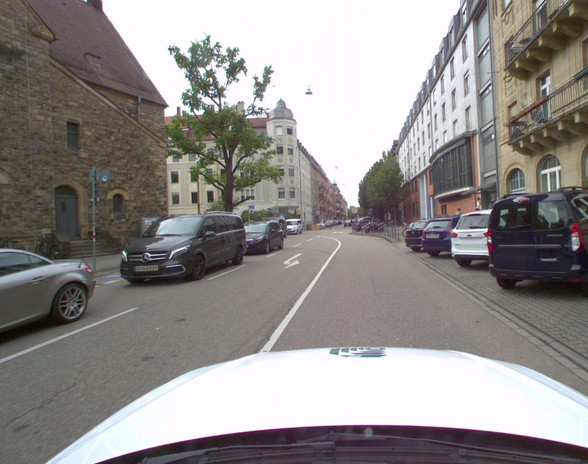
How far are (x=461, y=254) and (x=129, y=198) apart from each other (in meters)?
20.1

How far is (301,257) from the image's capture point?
46.7 ft

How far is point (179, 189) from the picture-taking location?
62.1 m

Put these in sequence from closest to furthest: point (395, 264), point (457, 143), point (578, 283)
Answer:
point (578, 283)
point (395, 264)
point (457, 143)

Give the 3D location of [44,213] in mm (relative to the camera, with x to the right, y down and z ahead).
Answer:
(-11407, -897, 18433)

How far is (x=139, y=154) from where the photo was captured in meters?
23.2

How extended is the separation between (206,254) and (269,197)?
4887cm

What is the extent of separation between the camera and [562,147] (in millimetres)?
12113

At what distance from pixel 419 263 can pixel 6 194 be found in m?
17.8

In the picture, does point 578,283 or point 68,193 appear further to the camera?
point 68,193

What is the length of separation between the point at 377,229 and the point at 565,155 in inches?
899

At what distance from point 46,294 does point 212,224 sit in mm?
5750

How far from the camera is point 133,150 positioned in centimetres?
2287

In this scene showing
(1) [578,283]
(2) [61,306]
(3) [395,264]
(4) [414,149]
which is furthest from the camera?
(4) [414,149]

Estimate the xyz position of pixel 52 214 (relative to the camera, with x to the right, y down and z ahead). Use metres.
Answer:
(-11.20, -0.90, 18.64)

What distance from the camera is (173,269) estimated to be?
909cm

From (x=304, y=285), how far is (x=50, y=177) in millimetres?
16053

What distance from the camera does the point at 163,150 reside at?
80.5 feet

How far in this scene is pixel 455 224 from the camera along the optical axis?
8.82m

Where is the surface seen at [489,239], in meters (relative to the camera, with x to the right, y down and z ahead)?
(3.73, 0.16, 5.96)

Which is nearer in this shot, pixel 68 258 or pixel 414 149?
pixel 68 258

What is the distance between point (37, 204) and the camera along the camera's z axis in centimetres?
1813

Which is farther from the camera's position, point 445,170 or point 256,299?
point 445,170
